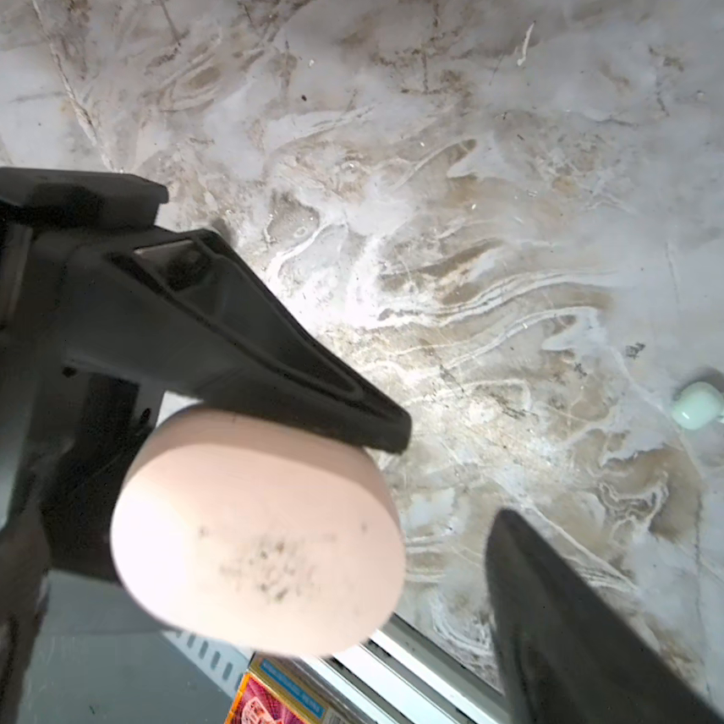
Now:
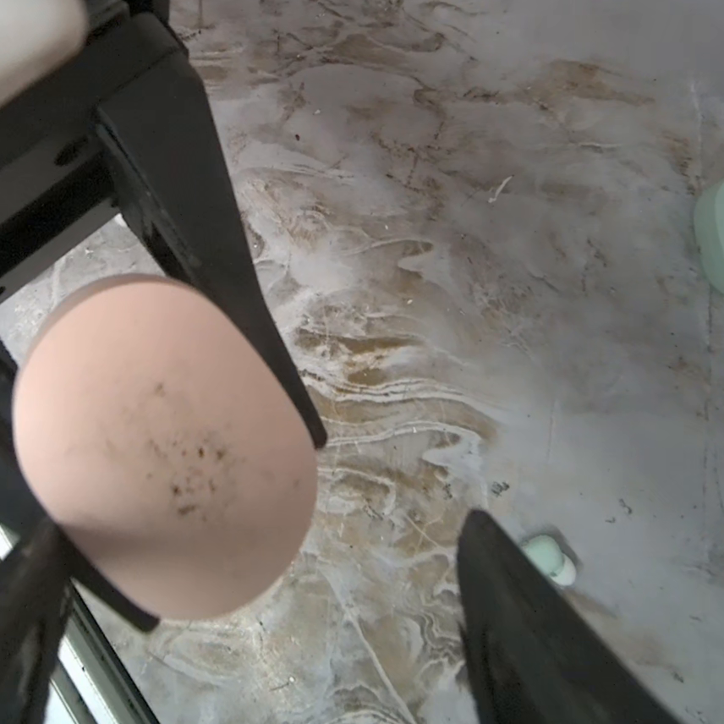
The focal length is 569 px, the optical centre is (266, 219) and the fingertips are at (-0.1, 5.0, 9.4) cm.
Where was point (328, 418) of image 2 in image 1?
[439, 344]
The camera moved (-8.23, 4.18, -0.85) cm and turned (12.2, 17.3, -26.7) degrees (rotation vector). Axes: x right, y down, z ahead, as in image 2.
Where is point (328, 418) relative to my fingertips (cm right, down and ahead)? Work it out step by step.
Match in image 1: (439, 344)
Lens distortion: small
With the camera's turn undone = (439, 344) rotated by (-12.2, -17.3, 26.7) degrees = (168, 500)
Disparity in x = 168 − 328 = -160 px
Pixels from centre = 168 − 266 = -98 px
Depth = (focal length × move right − pixels from centre × move ahead) ÷ disparity = (569 × (-8.23) − (-98) × (-0.85)) ÷ (-160) = (-4682.87 − 83.3) ÷ (-160) = -4766.17 ÷ (-160) = 29.8 cm
Right of the camera ≈ 3.3 cm
Down from the camera ≈ 9.8 cm
Offset = (right, down, depth) − fingertips = (3.3, 9.8, 29.8) − (-0.1, 5.0, 9.4) = (3.4, 4.8, 20.4) cm
If I closed now, would that point be between the fingertips? no
